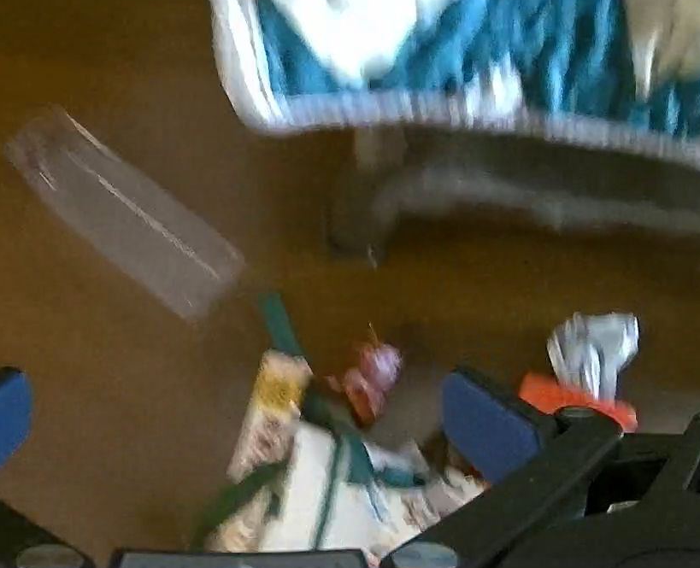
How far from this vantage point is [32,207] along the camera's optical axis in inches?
16.07

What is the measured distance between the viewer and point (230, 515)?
1.188 feet

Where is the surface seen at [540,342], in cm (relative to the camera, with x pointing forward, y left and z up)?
(46.3, -14.3, -4.5)

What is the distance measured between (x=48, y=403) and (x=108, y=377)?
4.3 cm

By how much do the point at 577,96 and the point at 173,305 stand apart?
0.285 meters

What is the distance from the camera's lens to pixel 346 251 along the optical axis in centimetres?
43.1

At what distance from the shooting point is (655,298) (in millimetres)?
504

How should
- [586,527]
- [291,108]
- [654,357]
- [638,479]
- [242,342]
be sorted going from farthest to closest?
[654,357], [242,342], [291,108], [638,479], [586,527]

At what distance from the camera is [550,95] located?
22.4 cm

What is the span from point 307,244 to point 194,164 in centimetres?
10.2

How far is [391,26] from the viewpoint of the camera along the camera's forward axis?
16.0 centimetres

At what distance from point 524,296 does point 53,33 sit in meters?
0.438

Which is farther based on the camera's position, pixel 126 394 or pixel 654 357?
pixel 654 357

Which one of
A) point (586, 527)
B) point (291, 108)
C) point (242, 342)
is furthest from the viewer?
point (242, 342)

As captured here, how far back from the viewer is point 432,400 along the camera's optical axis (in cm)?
42.8

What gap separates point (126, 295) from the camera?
1.325 feet

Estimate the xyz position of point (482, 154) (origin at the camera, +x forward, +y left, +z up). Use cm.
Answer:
(35.2, -7.6, 7.1)

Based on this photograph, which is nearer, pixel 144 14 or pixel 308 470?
pixel 308 470

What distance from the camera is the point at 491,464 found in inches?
4.61

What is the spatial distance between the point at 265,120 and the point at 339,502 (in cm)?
25.8

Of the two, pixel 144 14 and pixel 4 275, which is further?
pixel 144 14

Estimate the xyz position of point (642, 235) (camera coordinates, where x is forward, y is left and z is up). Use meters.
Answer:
(0.520, -0.260, 0.036)

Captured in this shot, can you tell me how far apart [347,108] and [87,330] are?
0.281m
